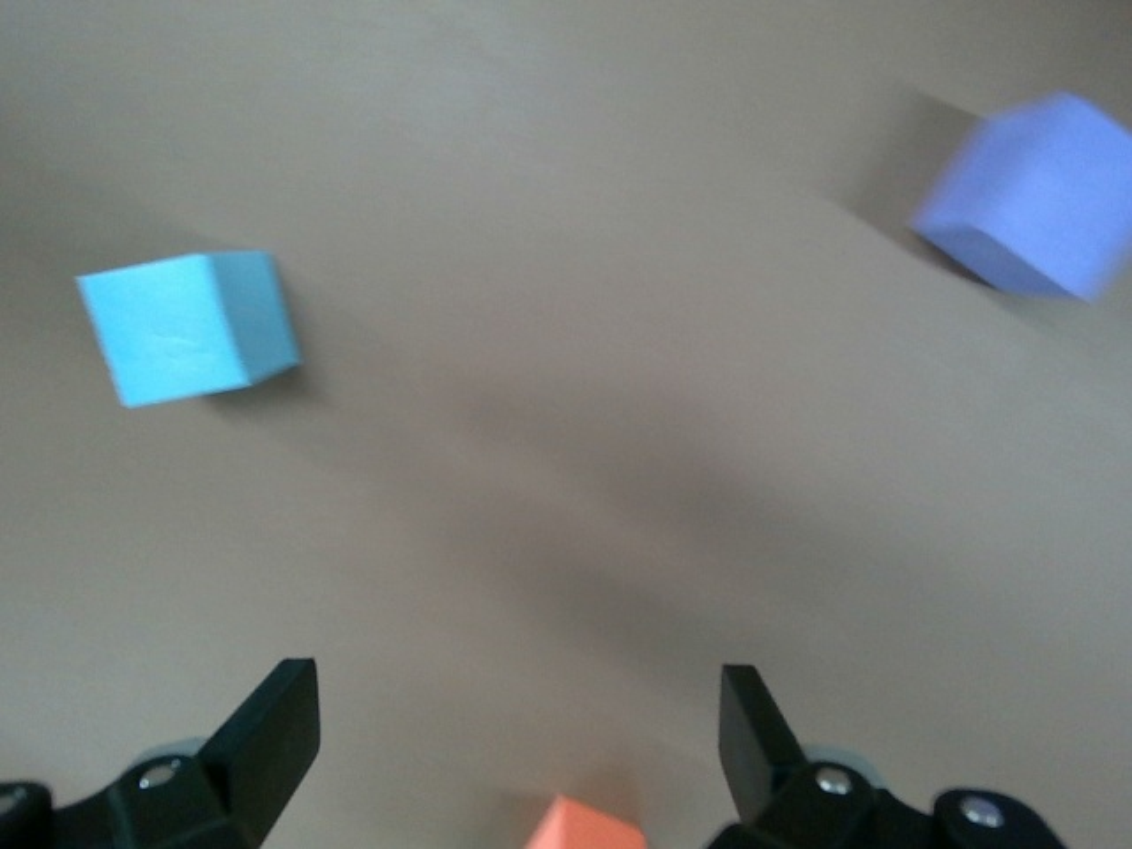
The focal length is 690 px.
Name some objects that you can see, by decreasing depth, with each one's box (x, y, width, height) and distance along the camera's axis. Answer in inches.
light blue cube: [78, 251, 223, 156], 12.1 in
light blue cube: [911, 92, 221, 209], 11.1 in

